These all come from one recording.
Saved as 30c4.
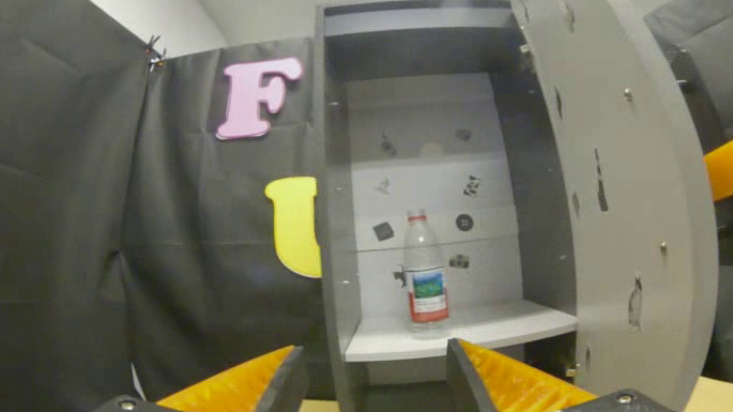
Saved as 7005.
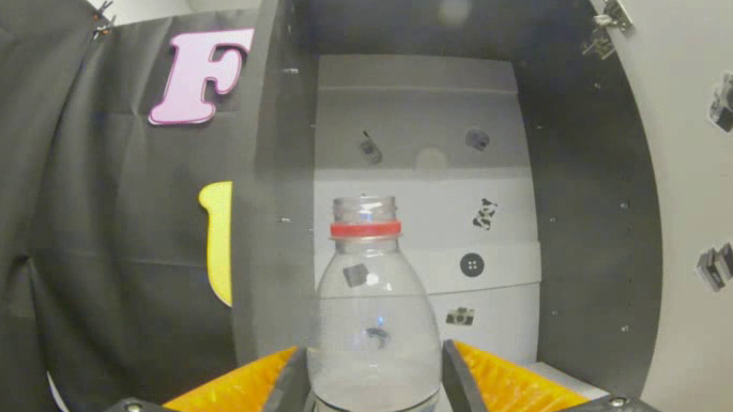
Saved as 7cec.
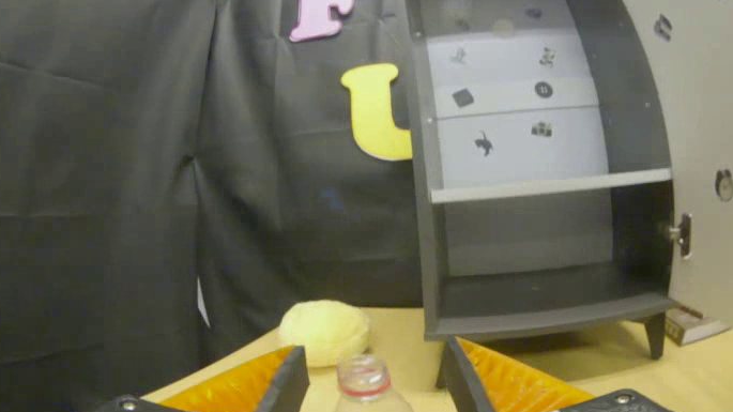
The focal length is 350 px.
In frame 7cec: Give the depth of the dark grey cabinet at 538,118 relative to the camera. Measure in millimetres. 648 millimeters
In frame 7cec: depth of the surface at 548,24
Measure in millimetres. 618 millimeters
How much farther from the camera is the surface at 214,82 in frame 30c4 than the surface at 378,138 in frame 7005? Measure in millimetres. 534 millimeters
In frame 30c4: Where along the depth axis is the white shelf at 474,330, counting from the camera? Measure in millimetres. 535 millimeters
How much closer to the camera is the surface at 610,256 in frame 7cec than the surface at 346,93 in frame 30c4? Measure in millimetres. 176 millimeters
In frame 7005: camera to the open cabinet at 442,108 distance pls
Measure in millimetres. 574 millimeters
